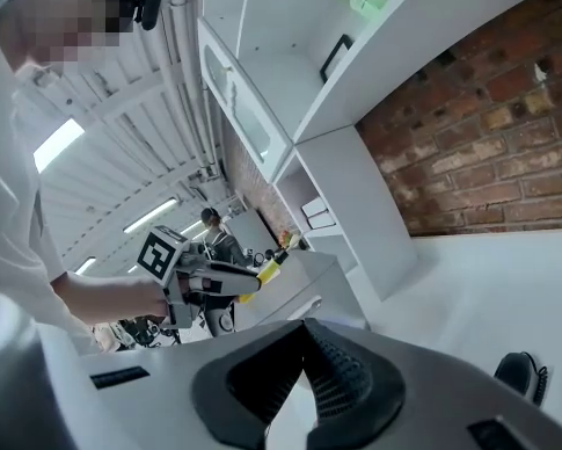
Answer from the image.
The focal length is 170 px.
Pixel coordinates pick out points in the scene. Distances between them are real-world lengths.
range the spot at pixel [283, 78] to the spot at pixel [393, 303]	725 millimeters
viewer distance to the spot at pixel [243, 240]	2674 millimeters
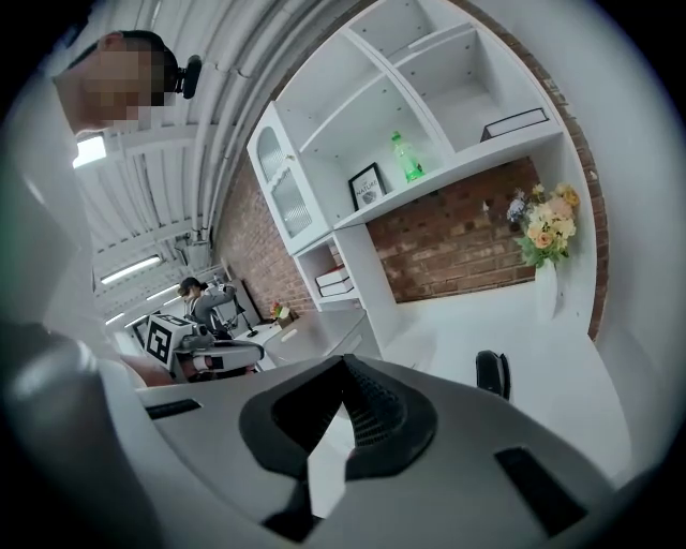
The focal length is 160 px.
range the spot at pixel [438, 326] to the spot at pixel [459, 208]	478 millimeters
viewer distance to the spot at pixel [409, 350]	548 millimeters
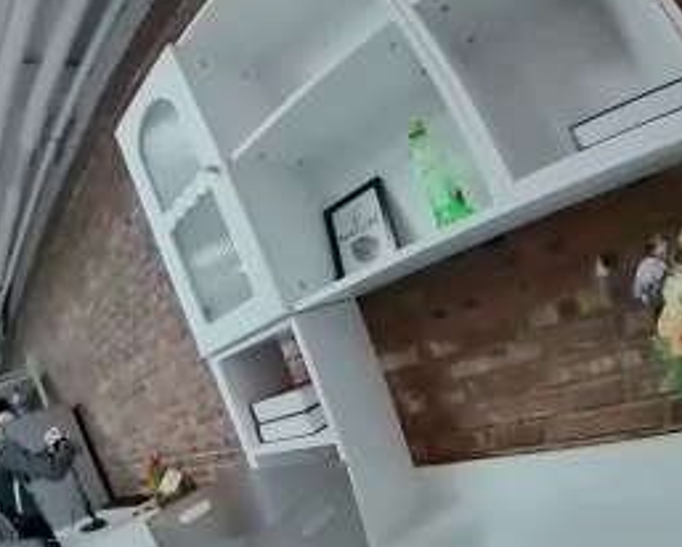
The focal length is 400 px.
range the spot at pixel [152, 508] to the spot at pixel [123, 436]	564 millimeters
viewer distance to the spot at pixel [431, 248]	634 millimeters
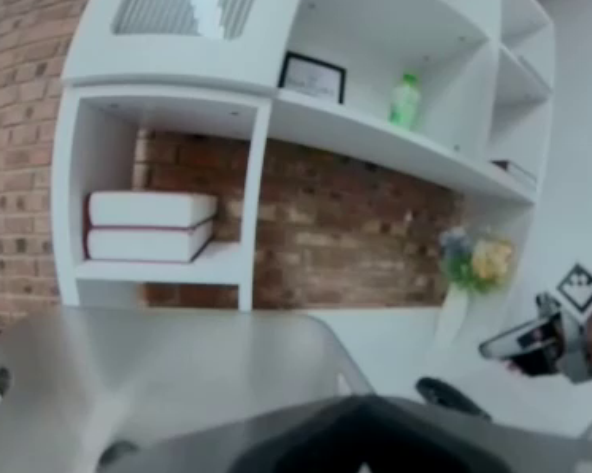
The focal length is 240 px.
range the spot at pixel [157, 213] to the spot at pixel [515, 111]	942 millimeters
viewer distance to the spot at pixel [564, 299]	164 millimeters
